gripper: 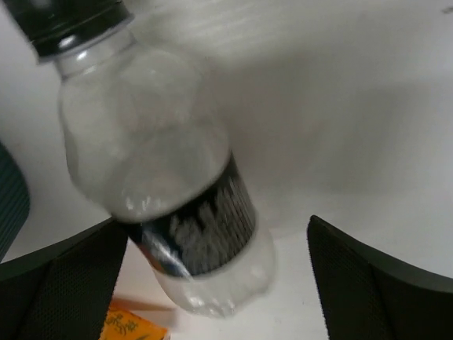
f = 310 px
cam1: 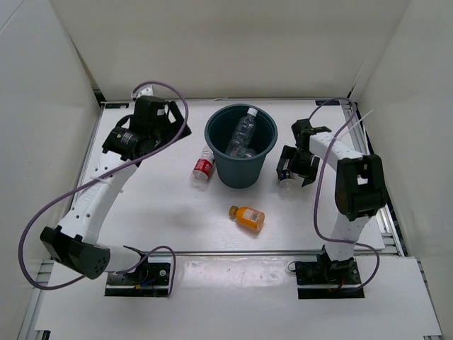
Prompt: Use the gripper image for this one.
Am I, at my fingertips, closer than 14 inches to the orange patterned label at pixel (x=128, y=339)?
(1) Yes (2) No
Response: 1

